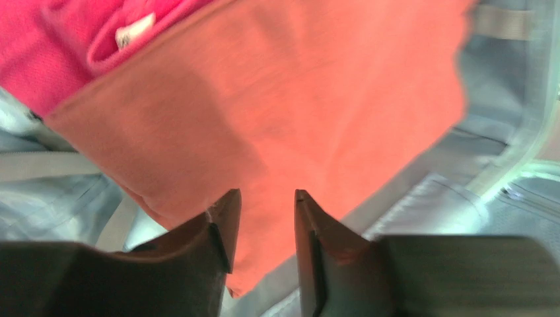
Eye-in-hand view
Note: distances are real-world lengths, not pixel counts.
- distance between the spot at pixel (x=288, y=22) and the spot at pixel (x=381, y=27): 2.4 in
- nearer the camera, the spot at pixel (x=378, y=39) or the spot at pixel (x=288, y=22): the spot at pixel (x=288, y=22)
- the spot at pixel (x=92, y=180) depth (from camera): 8.8 in
